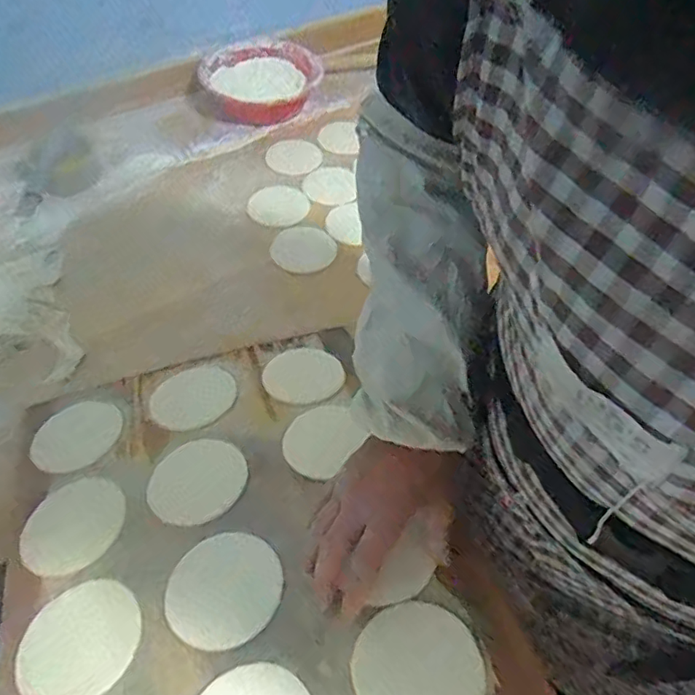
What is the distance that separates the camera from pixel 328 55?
1.02m

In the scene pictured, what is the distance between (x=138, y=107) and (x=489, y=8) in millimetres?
878

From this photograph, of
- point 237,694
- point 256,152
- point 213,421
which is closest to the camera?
point 237,694

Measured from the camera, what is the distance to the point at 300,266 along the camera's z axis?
818mm

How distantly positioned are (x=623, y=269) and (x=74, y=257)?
769 mm

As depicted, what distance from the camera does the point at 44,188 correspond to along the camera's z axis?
797 mm

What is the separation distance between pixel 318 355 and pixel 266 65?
605 mm

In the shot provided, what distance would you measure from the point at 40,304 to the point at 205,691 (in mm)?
508

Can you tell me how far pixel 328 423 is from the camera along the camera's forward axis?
0.59 metres

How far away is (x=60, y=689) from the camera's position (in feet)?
1.38

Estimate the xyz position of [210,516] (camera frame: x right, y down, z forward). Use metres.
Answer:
(-0.126, 0.155, 0.523)

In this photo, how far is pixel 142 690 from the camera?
0.42 metres

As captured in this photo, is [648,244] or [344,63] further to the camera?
[344,63]

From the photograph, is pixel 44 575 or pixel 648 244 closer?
pixel 648 244

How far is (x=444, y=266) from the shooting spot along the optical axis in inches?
16.61

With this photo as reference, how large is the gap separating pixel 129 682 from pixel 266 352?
371mm

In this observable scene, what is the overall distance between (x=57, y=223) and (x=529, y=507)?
728mm

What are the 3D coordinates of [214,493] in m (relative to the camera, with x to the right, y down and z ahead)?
(-0.126, 0.138, 0.539)

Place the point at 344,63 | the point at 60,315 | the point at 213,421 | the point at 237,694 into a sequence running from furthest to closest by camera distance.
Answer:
1. the point at 344,63
2. the point at 60,315
3. the point at 213,421
4. the point at 237,694

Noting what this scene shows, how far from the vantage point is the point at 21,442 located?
2.083ft

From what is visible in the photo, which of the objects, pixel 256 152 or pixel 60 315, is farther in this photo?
pixel 256 152

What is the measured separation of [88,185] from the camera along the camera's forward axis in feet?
2.75

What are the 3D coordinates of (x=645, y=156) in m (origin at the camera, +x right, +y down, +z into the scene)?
(0.084, -0.054, 0.161)
